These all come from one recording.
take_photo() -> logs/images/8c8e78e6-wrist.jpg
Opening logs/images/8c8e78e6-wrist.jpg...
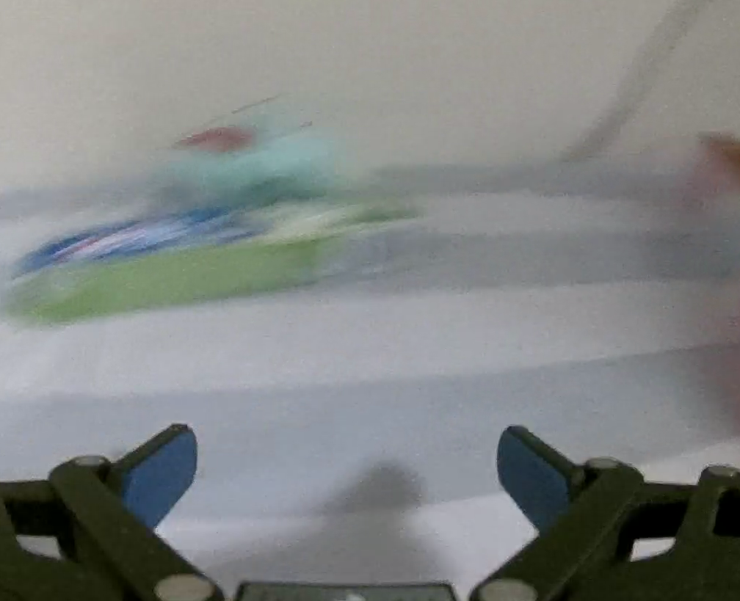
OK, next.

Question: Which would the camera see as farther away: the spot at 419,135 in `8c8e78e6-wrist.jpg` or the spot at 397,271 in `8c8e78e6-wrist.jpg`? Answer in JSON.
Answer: {"estimate": "spot at 419,135 in `8c8e78e6-wrist.jpg`"}

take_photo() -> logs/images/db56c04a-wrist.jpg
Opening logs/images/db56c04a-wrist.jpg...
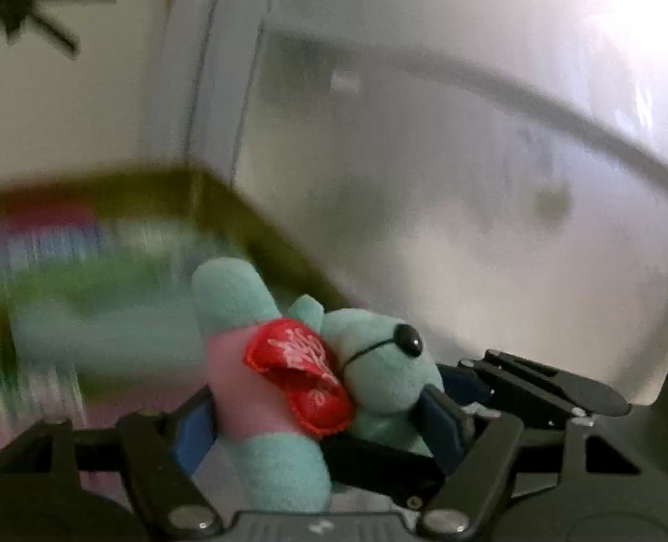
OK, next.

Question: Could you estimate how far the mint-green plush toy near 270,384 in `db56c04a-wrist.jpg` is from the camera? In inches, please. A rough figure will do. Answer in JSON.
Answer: {"estimate_in": 4}

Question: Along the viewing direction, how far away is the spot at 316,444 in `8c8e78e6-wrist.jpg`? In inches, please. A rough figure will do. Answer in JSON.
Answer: {"estimate_in": 8}

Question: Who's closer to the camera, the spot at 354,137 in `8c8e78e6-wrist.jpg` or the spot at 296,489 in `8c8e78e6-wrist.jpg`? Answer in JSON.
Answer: {"estimate": "spot at 296,489 in `8c8e78e6-wrist.jpg`"}

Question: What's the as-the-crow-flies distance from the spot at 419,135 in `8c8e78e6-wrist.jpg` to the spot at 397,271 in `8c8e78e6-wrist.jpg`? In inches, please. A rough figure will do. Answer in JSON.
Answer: {"estimate_in": 6}

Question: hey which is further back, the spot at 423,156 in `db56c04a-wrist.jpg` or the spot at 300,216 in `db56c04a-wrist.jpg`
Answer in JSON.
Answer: {"estimate": "spot at 300,216 in `db56c04a-wrist.jpg`"}

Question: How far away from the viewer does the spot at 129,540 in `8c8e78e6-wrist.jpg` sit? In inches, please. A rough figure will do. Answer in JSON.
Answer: {"estimate_in": 3}

